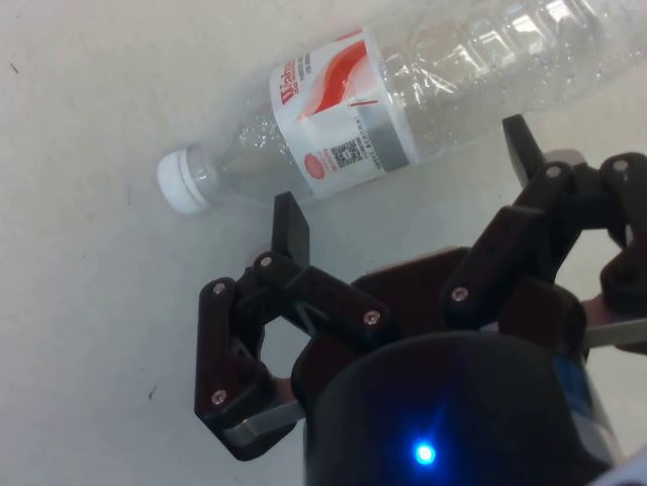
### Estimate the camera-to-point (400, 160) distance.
The distance from the camera to point (400, 160) is 10.7 inches.

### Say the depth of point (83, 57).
From the lens, point (83, 57) is about 11.9 inches away.

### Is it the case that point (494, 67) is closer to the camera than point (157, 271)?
Yes

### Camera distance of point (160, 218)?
The depth of point (160, 218) is 14.2 inches.

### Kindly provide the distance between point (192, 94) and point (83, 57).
The distance from point (192, 94) to point (83, 57) is 2.1 inches.

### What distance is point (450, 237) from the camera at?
The depth of point (450, 237) is 14.7 inches.

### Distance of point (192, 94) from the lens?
The estimated depth of point (192, 94) from the camera is 12.4 inches.

